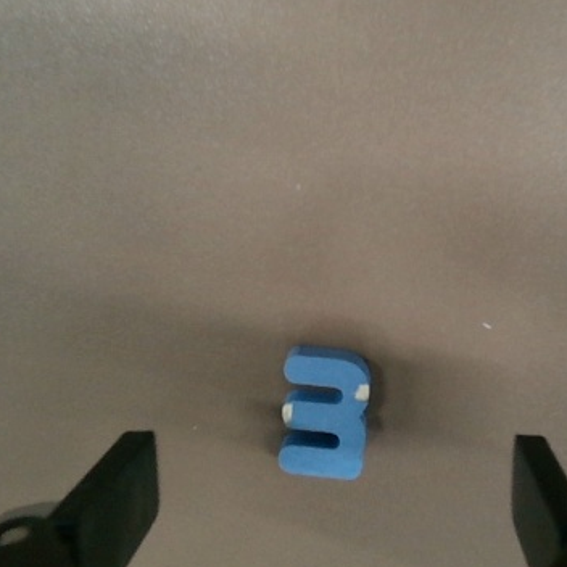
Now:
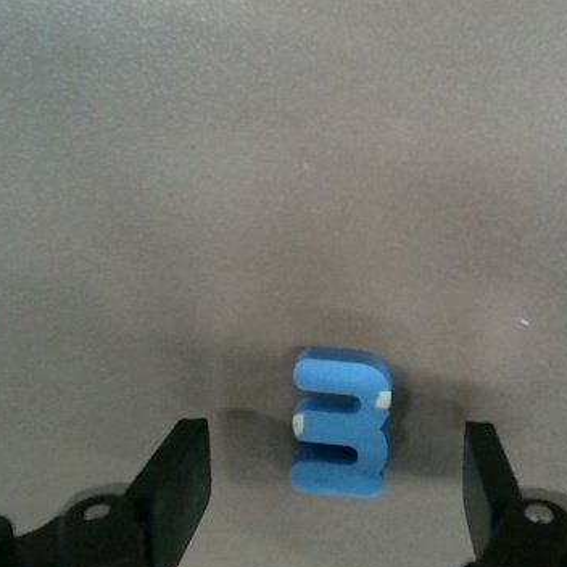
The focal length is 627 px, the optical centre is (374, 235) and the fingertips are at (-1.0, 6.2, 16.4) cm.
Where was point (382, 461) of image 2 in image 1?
[361, 446]
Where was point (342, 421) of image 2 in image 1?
[325, 410]
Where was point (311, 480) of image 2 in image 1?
[298, 463]
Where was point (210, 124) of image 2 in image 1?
[214, 148]
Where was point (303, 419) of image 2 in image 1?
[292, 409]
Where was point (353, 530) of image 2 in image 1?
[334, 508]
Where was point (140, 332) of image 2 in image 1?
[148, 330]
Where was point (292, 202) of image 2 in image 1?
[285, 218]
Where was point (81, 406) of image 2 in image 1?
[91, 395]
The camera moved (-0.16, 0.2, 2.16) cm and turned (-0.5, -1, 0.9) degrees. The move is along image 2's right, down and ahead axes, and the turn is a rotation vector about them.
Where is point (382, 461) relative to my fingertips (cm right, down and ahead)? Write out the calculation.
In image 1: (361, 446)
Lens distortion: small
Without the rotation = (361, 446) rotated by (0.5, 1, -0.9) degrees = (375, 440)
Shift in y = 440 - 461 = -21 px
Pixels from centre = 440 - 235 = 205 px
Depth = (focal length * move down - pixels from centre * move ahead) / shift = (627 * 0.2 - 205 * 2.16) / (-21) = (125.4 - 442.8) / (-21) = -317.4 / (-21) = 15.1 cm
Right of the camera = (x - centre x) * depth / focal length = (382 - 374) * 15.1 / 627 = 0.2 cm
Down from the camera = (y - centre y) * depth / focal length = (461 - 235) * 15.1 / 627 = 5.4 cm
From the fingertips = (right, down, depth) - fingertips = (0.2, 5.4, 15.1) - (-1.0, 6.2, 16.4) = (1.2, -0.8, -1.3) cm
Between the fingers? yes
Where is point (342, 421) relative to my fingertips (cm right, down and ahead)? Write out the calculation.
In image 1: (325, 410)
Lens distortion: small
Without the rotation = (325, 410) rotated by (0.5, 1, -0.9) degrees = (339, 405)
Shift in y = 405 - 421 = -16 px
Pixels from centre = 405 - 235 = 170 px
Depth = (focal length * move down - pixels from centre * move ahead) / shift = (627 * 0.2 - 170 * 2.16) / (-16) = (125.4 - 367.2) / (-16) = -241.8 / (-16) = 15.1 cm
Right of the camera = (x - centre x) * depth / focal length = (342 - 374) * 15.1 / 627 = -0.8 cm
Down from the camera = (y - centre y) * depth / focal length = (421 - 235) * 15.1 / 627 = 4.5 cm
From the fingertips = (right, down, depth) - fingertips = (-0.8, 4.5, 15.1) - (-1.0, 6.2, 16.4) = (0.2, -1.7, -1.3) cm
Between the fingers? no
